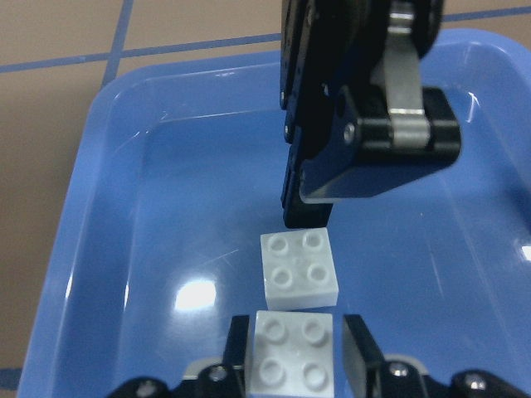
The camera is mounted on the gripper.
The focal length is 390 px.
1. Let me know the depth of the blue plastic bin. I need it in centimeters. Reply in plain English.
It's 23.3cm away.
